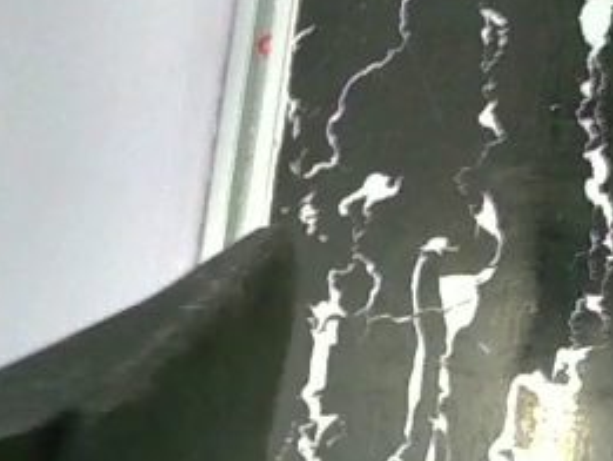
Depth estimate for point column 550, row 38, please. Report lengths in inches.
Answer:
12 in.
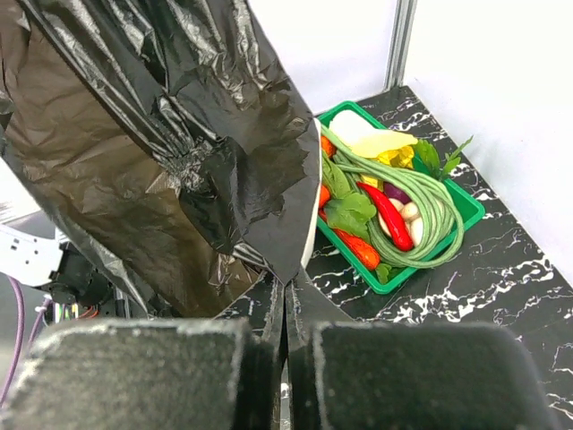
Depth estimate for point column 413, row 159, please. Report lengths in inches.
Answer:
27 in.
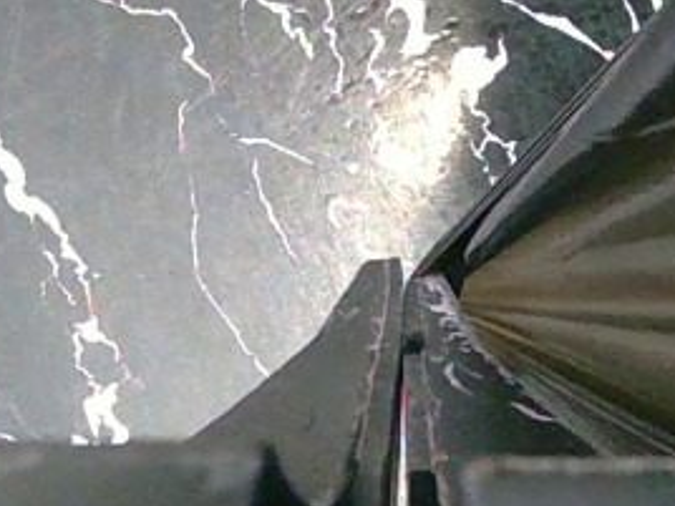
Depth estimate for point column 376, row 119, please. Report lengths in inches.
Answer:
9 in.
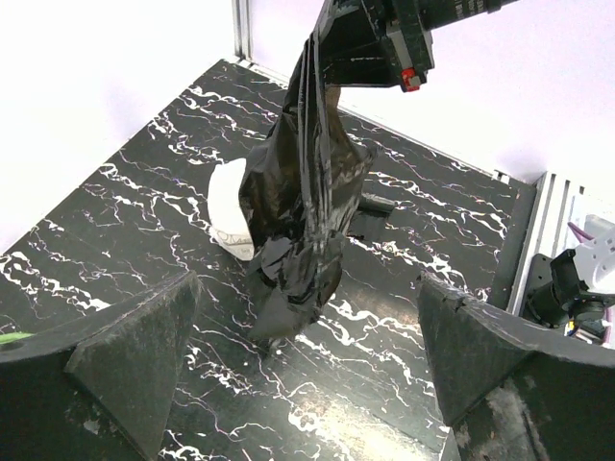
Depth estimate for point column 104, row 363, please. Report lengths in inches.
Answer:
3 in.
